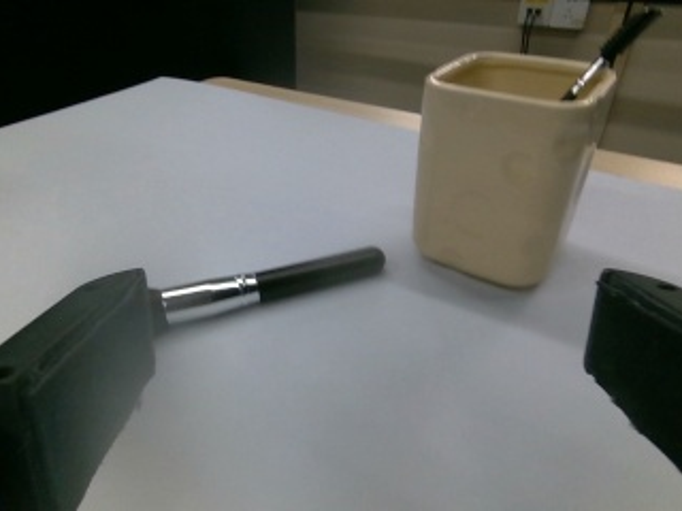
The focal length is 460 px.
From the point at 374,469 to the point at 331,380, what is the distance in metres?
0.047

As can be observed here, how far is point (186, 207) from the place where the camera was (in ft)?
1.157

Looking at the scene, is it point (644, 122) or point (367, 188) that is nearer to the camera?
point (367, 188)

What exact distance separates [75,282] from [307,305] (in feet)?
0.483

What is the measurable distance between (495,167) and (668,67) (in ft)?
4.373

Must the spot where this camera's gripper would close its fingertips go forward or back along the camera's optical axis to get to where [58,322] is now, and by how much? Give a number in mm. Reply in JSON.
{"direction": "back", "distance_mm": 46}

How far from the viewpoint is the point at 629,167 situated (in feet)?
1.444

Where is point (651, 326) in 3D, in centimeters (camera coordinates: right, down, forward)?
(5.2, 1.2, 7.8)

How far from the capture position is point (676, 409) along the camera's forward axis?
0.074 m

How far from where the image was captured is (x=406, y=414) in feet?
0.663

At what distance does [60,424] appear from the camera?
59 millimetres

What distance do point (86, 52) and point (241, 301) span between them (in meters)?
0.967

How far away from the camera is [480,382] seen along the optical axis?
215 mm

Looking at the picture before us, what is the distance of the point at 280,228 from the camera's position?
0.324m

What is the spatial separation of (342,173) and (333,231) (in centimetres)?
8.8

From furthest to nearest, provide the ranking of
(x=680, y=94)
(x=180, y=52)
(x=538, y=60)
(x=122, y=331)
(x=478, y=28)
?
(x=478, y=28)
(x=680, y=94)
(x=180, y=52)
(x=538, y=60)
(x=122, y=331)

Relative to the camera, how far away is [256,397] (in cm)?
21.0

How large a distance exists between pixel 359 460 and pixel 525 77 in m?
0.229

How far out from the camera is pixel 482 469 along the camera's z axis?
181 millimetres

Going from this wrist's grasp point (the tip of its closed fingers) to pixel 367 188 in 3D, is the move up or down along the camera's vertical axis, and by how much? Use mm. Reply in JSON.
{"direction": "up", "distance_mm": 60}

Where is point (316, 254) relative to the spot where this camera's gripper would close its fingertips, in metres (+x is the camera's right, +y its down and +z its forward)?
(-0.021, -0.007, 0.187)

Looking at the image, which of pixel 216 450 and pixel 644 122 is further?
pixel 644 122

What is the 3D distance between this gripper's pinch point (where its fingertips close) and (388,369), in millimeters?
121

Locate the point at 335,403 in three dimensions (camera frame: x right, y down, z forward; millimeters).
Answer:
(-2, 66, 207)

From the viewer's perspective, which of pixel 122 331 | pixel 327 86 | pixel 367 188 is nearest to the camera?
pixel 122 331

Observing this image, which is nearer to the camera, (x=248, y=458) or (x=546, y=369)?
(x=248, y=458)

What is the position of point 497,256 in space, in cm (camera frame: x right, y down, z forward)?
(8.5, 0.1, 25.3)
